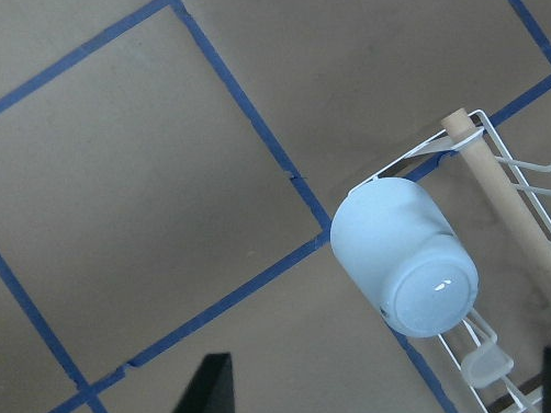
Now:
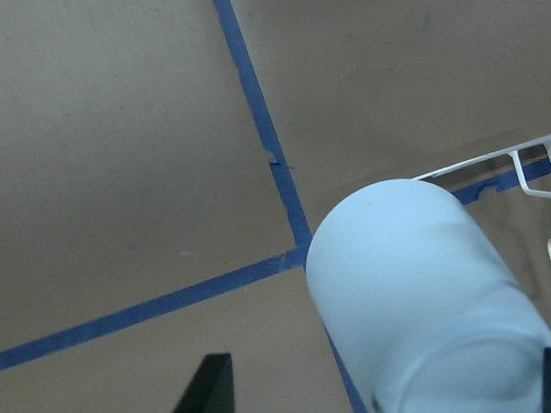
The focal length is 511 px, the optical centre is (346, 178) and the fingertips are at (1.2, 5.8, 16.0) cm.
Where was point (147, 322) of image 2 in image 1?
[239, 303]
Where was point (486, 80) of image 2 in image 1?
[424, 79]
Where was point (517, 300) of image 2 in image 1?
[444, 241]
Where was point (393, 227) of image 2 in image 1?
[375, 215]
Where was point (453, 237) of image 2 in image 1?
[411, 211]
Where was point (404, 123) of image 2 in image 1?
[374, 126]
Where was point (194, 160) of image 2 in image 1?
[238, 190]
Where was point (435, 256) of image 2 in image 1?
[401, 225]
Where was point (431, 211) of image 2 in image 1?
[396, 198]
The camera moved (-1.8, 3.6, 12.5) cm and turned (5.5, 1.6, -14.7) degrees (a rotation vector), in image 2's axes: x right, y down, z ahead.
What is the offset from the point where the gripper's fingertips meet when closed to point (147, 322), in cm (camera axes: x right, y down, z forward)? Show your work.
Match in image 1: (239, 303)
Lens distortion: small
Without the rotation = (239, 303) rotated by (-5.5, -1.6, 14.7) degrees = (186, 322)
Parallax in x = 186 - 147 = 39 px
Pixels from centre = 186 - 346 = -160 px
Depth = (focal length · move right - pixels from centre · move ahead) / parallax = (511 · (-1.8) - (-160) · 12.5) / 39 = (-919.8 - (-2000)) / 39 = 1080.2 / 39 = 27.7 cm
Right of the camera = (x - centre x) · depth / focal length = (147 - 346) · 27.7 / 511 = -10.8 cm
Down from the camera = (y - centre y) · depth / focal length = (322 - 178) · 27.7 / 511 = 7.8 cm
From the fingertips = (right, down, depth) - fingertips = (-10.8, 7.8, 27.7) - (1.2, 5.8, 16.0) = (-12.0, 2.0, 11.7) cm
Between the fingers? no
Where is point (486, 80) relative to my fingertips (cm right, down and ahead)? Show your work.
Match in image 1: (424, 79)
Lens distortion: small
Without the rotation = (424, 79) rotated by (-5.5, -1.6, 14.7) degrees = (425, 150)
Parallax in y = 150 - 80 = 70 px
Pixels from centre = 150 - 178 = -28 px
Depth = (focal length · move down - pixels from centre · move ahead) / parallax = (511 · 3.6 - (-28) · 12.5) / 70 = (1839.6 - (-350)) / 70 = 2189.6 / 70 = 31.3 cm
Right of the camera = (x - centre x) · depth / focal length = (486 - 346) · 31.3 / 511 = 8.6 cm
Down from the camera = (y - centre y) · depth / focal length = (80 - 178) · 31.3 / 511 = -6.0 cm
From the fingertips = (right, down, depth) - fingertips = (8.6, -6.0, 31.3) - (1.2, 5.8, 16.0) = (7.4, -11.8, 15.3) cm
Between the fingers? no
